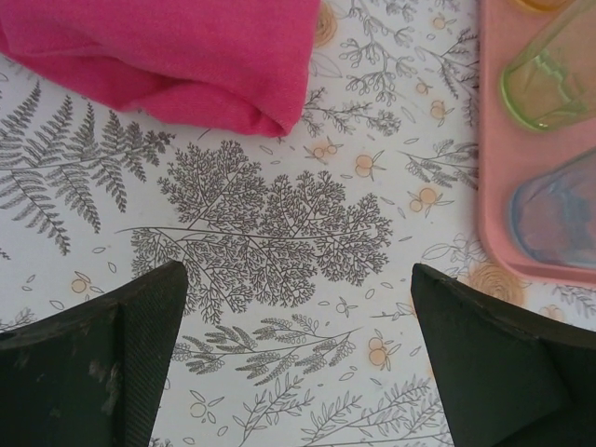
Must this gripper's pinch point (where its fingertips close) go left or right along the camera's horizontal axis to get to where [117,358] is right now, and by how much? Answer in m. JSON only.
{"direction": "left", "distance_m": 0.047}

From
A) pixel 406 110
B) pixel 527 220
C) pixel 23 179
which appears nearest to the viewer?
pixel 23 179

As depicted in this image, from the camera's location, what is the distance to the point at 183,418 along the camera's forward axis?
19.7 centimetres

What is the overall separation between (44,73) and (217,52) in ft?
0.324

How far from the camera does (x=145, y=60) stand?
18.6cm

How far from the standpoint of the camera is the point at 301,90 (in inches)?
8.17

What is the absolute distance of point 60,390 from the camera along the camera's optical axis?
72 millimetres

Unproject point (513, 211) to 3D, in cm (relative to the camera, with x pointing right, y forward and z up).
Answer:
(14.3, 23.6, 0.8)

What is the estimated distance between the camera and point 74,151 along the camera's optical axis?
0.209m

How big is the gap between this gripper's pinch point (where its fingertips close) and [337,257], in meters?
0.079

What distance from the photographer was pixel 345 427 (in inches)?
8.25

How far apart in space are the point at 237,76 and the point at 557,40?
0.184m

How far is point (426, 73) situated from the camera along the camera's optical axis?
254mm

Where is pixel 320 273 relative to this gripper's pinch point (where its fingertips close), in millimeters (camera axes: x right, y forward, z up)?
(15, 72, -11)

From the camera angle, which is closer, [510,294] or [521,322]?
[521,322]

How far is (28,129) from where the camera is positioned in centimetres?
20.7

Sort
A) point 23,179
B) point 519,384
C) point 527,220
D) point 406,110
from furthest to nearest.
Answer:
point 406,110, point 527,220, point 23,179, point 519,384

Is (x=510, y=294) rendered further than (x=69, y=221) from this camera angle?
Yes

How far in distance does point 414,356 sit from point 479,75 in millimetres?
200

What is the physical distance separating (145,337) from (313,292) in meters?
0.122

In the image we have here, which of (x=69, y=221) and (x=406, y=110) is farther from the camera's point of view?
(x=406, y=110)

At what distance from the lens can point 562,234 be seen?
8.18 inches

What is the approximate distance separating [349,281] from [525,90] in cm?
16.9

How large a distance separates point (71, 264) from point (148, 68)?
11.4 cm

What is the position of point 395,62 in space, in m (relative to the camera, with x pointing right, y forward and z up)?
(0.070, 0.251, 0.112)

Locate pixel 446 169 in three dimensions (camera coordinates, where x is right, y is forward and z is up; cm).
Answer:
(10.2, 24.5, 3.7)

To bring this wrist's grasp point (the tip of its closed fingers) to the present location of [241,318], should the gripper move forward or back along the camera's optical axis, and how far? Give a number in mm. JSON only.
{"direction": "forward", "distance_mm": 60}
